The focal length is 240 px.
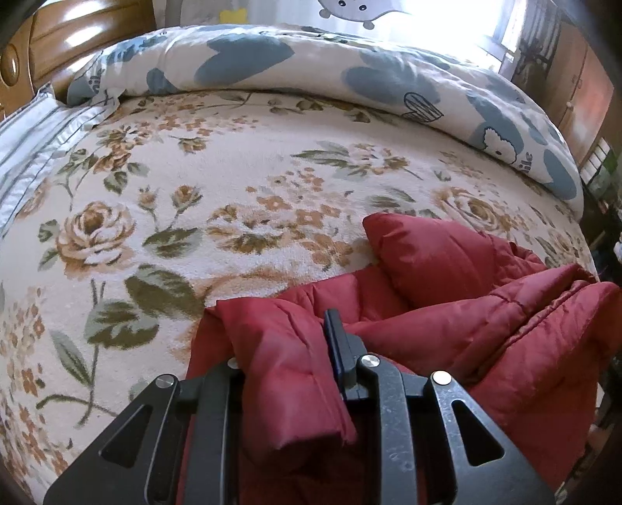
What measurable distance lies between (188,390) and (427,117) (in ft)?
1.971

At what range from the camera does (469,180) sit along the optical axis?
361 mm

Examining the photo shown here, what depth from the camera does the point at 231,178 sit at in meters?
0.281

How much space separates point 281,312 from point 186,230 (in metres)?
0.178

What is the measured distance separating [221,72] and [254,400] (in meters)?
0.589

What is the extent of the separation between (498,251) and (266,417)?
25.3 centimetres

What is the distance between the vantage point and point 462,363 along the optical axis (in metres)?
0.118

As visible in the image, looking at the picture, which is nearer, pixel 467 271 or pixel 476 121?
pixel 467 271

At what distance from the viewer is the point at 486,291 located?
0.172m

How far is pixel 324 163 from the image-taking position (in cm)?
31.8

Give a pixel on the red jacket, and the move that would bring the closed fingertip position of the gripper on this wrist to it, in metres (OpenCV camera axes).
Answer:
(447, 310), offset (0.102, 0.004, 0.009)

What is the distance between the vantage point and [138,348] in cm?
16.2

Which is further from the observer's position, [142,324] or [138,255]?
[138,255]

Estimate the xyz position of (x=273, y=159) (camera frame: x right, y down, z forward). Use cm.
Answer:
(-3.5, -13.1, 31.1)

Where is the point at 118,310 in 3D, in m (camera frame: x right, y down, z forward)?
(-0.170, 0.053, 0.175)

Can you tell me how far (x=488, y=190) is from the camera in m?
0.355

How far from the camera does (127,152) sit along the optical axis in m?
0.302
